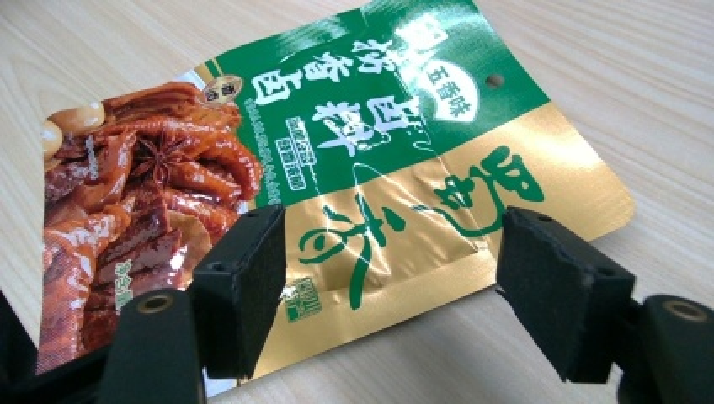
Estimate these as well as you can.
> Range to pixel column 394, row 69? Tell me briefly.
Pixel column 394, row 69 sits 18.1 centimeters from the camera.
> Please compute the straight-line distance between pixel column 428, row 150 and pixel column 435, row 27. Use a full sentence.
The actual distance between pixel column 428, row 150 and pixel column 435, row 27 is close to 7.4 centimeters.
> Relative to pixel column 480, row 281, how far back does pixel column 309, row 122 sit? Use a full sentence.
With pixel column 480, row 281 set to zero depth, pixel column 309, row 122 sits at 3.3 centimeters.
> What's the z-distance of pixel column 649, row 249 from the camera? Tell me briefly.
Pixel column 649, row 249 sits 14.0 centimeters from the camera.
